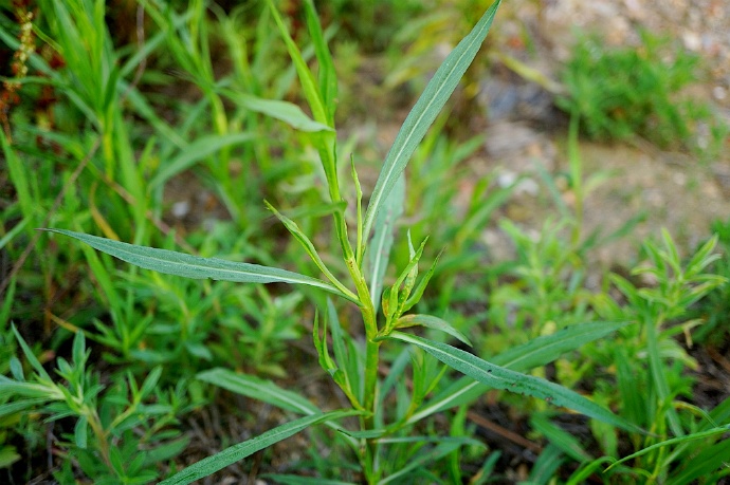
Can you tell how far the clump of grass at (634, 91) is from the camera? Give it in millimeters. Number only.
922
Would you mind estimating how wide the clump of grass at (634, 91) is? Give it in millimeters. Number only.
210
